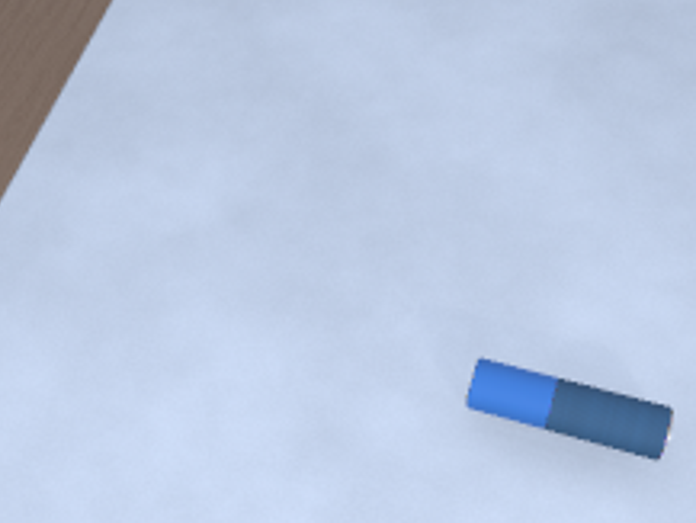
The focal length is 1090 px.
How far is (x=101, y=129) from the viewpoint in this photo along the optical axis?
374 millimetres

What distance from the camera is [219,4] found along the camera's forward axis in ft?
1.348

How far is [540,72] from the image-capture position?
385mm

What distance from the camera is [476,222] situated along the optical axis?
1.136ft

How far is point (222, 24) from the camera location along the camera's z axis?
0.405m

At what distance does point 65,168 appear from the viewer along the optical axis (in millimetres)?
363

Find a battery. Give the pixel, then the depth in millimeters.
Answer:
(569, 409), 292 millimeters
